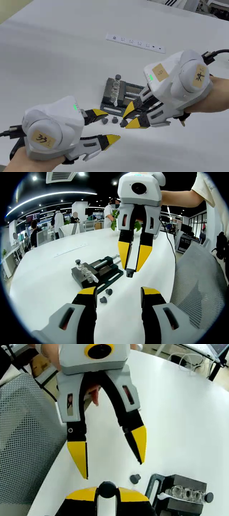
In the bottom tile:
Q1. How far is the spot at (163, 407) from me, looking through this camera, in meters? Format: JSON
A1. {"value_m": 0.328}

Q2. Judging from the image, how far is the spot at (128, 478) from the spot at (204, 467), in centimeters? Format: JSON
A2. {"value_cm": 19.2}

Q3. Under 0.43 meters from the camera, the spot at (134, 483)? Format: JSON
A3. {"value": true}

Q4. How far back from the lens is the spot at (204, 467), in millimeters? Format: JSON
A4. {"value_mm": 245}

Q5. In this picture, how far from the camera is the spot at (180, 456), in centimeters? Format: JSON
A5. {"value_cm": 25.7}

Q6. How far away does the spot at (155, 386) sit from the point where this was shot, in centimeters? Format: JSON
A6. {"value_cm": 37.4}

